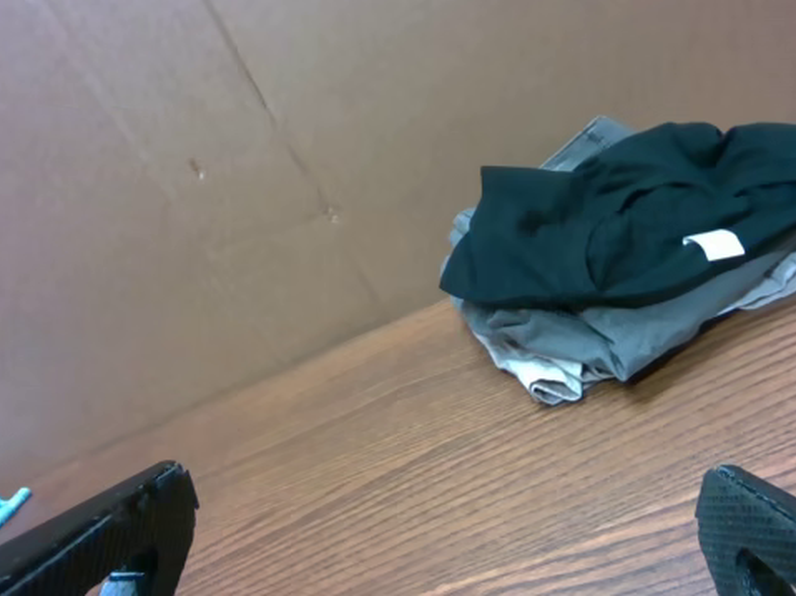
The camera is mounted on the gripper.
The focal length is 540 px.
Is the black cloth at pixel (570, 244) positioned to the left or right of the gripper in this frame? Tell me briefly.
Right!
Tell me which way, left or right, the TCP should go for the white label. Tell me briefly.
Pretty sure it's right.
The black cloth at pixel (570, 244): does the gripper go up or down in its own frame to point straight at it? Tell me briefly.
It's down.
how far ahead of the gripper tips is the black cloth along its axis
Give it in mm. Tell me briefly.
294 mm along the approach axis.
